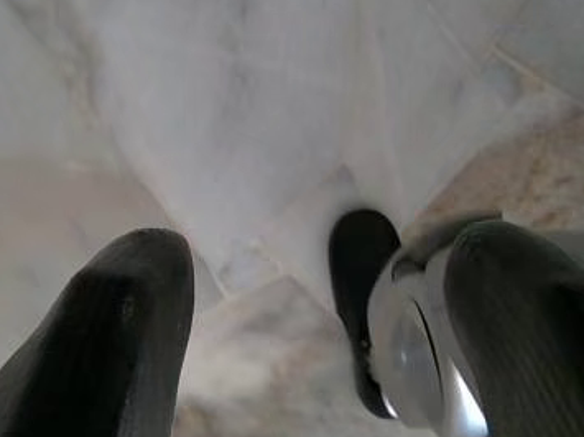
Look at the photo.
Question: Has the spot at pixel column 351, row 363 got more than 0.3 meters of space between it and the camera?
Answer: Yes

Question: I need to know if the spot at pixel column 285, row 255 is closer than 1.5 meters to the camera.
Answer: Yes

Question: Is the separation between the spot at pixel column 165, row 125 and the camera under 0.28 meters?
Answer: No

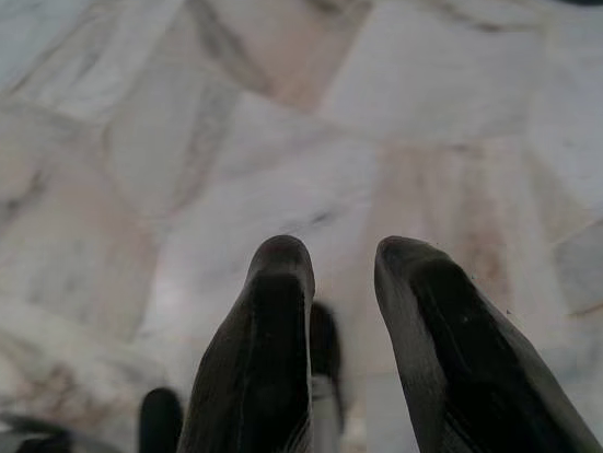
Question: Has the spot at pixel column 406, row 151 got more than 0.6 meters of space between it and the camera?
Answer: Yes

Question: I need to know if the spot at pixel column 164, row 236 is closer than 1.4 meters to the camera.
Answer: Yes

Question: Is the separation between the spot at pixel column 519, row 151 and the camera under 1 meter?
Answer: Yes

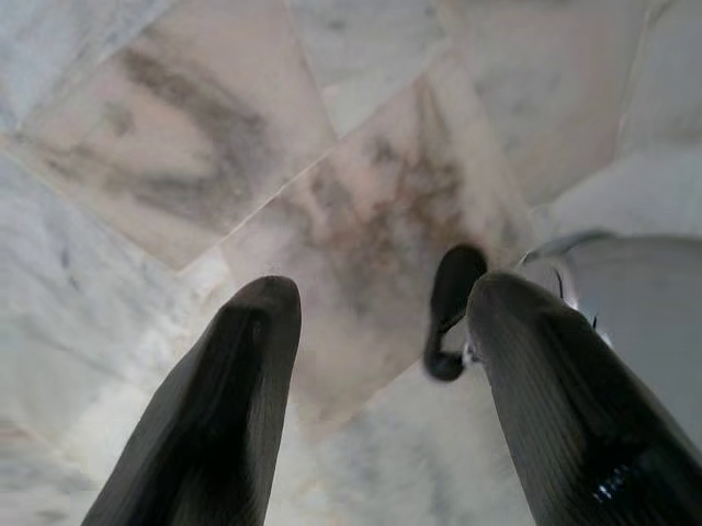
Question: Has the spot at pixel column 431, row 186 got more than 0.3 meters of space between it and the camera?
Answer: Yes

Question: I need to know if the spot at pixel column 365, row 75 is closer than 1 meter to the camera.
Answer: Yes

Question: Is the separation between the spot at pixel column 521, row 232 and the camera under 1 meter?
Answer: Yes

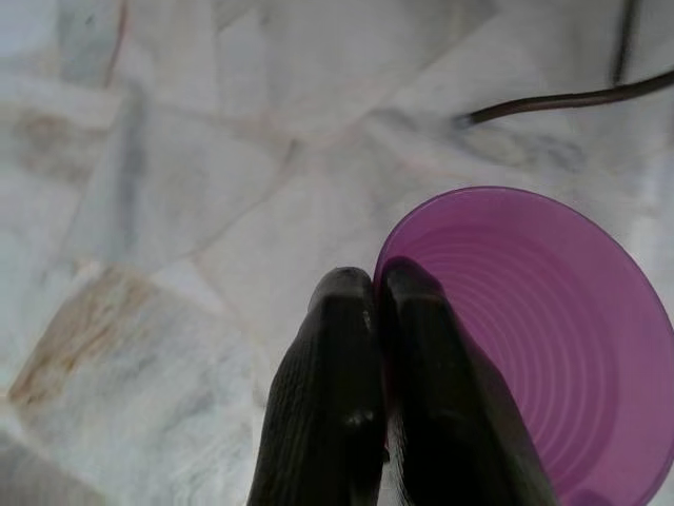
Question: Has the spot at pixel column 138, row 409 got more than 0.4 meters of space between it and the camera?
Answer: Yes

Question: I need to know if the spot at pixel column 120, row 44 is closer than 2 meters to the camera.
Answer: Yes

Question: Is the separation between the spot at pixel column 46, row 400 and the camera under 0.3 meters?
Answer: No

